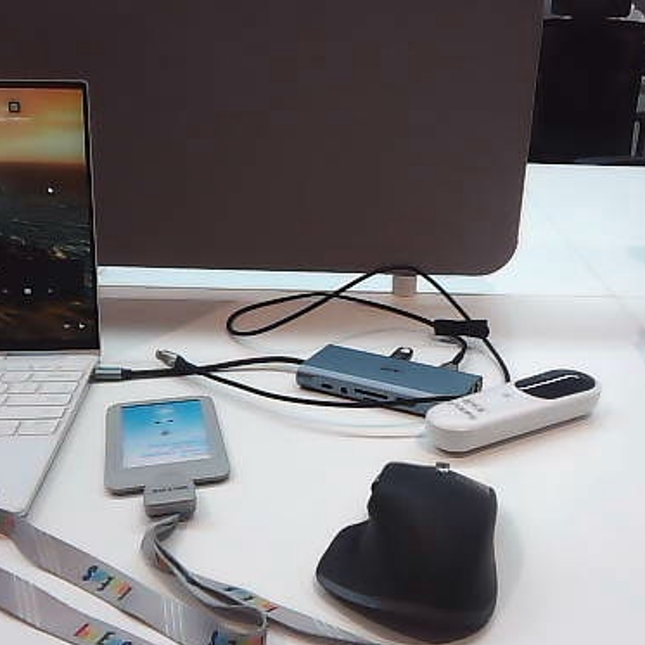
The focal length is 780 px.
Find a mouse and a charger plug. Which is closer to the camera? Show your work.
Mouse: at (414, 547), depth: about 34.2 cm
Charger plug: at (166, 357), depth: about 58.1 cm
Depths: 34.2 < 58.1
Closer: mouse
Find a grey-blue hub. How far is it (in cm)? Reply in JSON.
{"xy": [386, 377], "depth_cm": 53.7}
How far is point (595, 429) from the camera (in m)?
0.51
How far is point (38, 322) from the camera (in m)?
0.58
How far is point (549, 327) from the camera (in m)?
0.67
